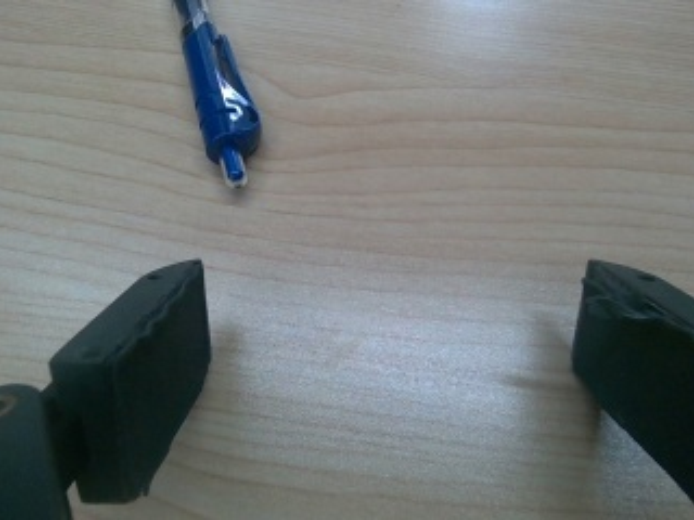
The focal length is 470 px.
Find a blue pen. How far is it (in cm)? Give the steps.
Position in the image: (228, 113)
Edge pixels: (195, 97), (244, 85)
Size in the image = sqrt((244 - 195)^2 + (97 - 85)^2) = 50 px
Actual size: about 1.4 cm
Depth = focal length * actual size / size in the image = 470 * 1.4 / 50 = 13.2 cm
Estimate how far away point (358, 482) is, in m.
0.09
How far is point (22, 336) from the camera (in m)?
0.11
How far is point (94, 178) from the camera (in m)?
0.13
